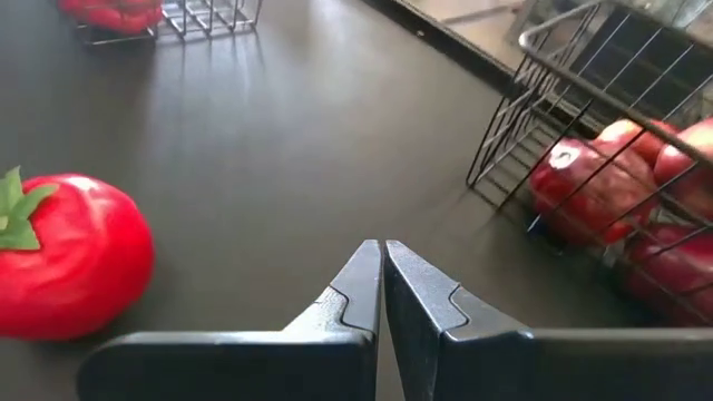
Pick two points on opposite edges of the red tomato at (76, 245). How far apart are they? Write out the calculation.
Actual size ≈ 6.5 cm
Endpoints: (76, 175), (76, 336)
Apparent size = 336 − 175 = 161 px
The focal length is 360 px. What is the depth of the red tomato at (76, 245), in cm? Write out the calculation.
Distance = focal length × actual size / apparent size = 360 × 6.5 / 161 = 14.5 cm
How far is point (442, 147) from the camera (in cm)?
33.2
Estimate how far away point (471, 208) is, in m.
0.290
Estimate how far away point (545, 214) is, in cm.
27.8
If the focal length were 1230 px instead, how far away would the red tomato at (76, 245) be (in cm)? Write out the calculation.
Distance = focal length × actual size / apparent size = 1230 × 6.5 / 161 = 49.7 cm
